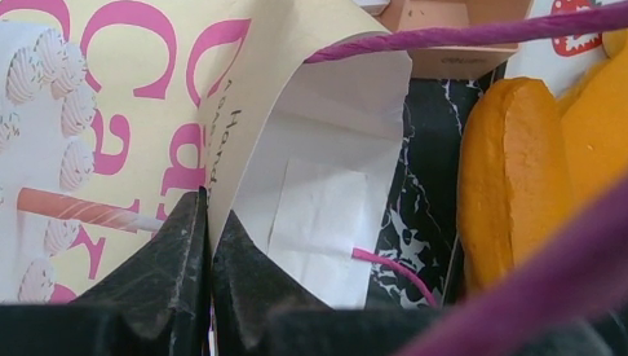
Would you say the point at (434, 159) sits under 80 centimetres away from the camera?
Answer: Yes.
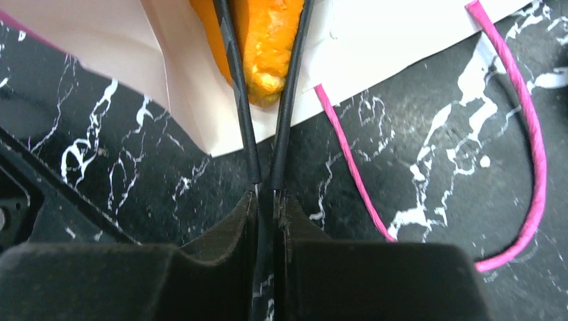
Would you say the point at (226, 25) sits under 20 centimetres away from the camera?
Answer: Yes.
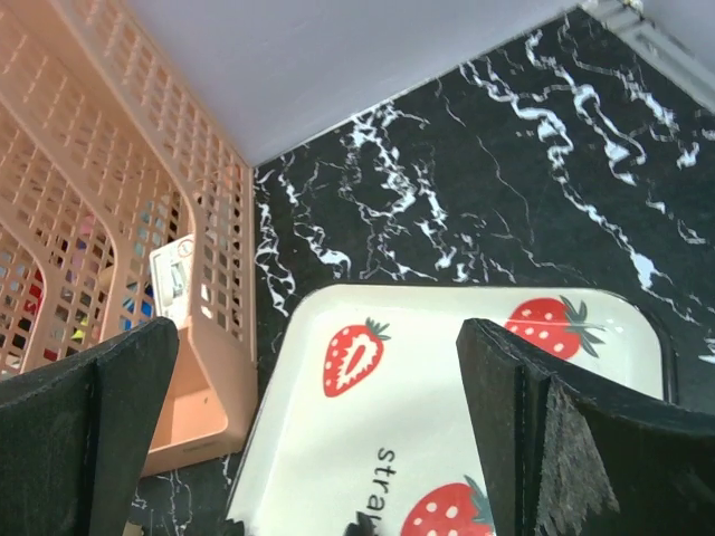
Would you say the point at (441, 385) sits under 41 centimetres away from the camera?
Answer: Yes.
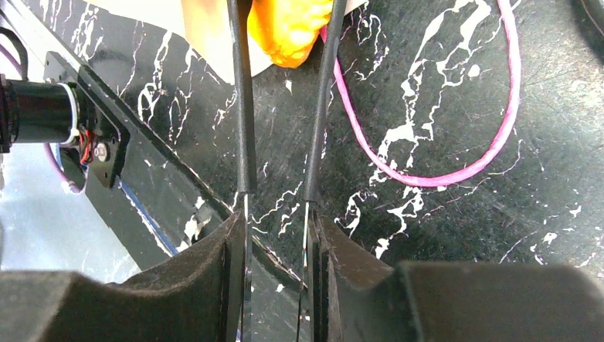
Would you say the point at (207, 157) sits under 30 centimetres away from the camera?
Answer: Yes.
